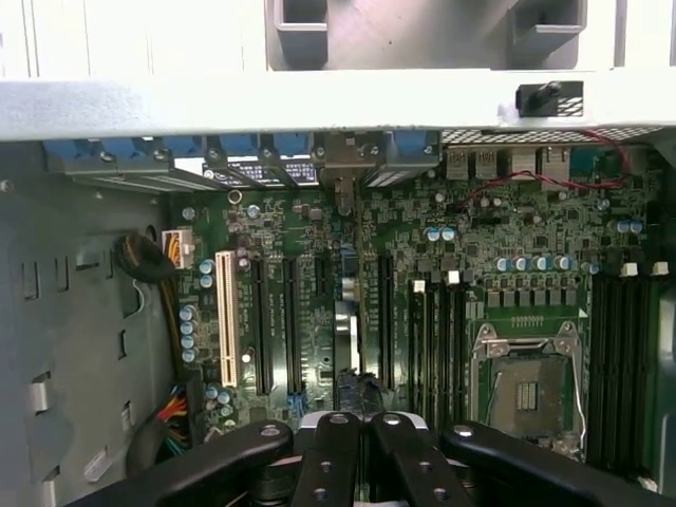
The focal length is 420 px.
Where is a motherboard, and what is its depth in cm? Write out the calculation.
Location: (449, 285)
Edges: (180, 303), (645, 303)
Span in pixels = 645 − 180 = 465 px
Actual span ≈ 30.8 cm
Depth = focal length × actual span / span in pixels = 420 × 30.8 / 465 = 27.8 cm
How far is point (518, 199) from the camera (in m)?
0.270
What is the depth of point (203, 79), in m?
0.115
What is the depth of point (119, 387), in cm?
21.0
